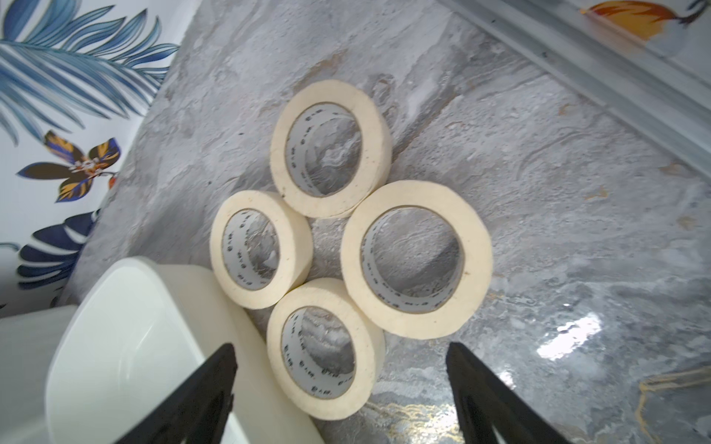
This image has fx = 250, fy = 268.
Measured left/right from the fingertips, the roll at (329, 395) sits 0.6 inches to the left.
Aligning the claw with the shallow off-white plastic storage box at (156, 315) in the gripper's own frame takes 11.1 inches to the left and 7.8 inches down.
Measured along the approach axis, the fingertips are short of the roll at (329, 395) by 3.0 inches.
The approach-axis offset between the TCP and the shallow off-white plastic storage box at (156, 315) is 8.1 inches.
